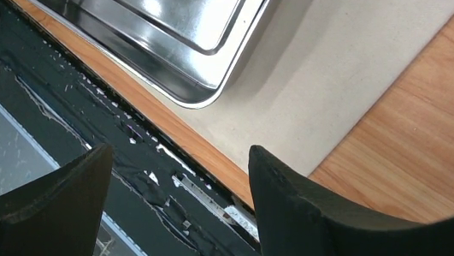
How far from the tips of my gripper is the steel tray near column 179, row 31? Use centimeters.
17.0

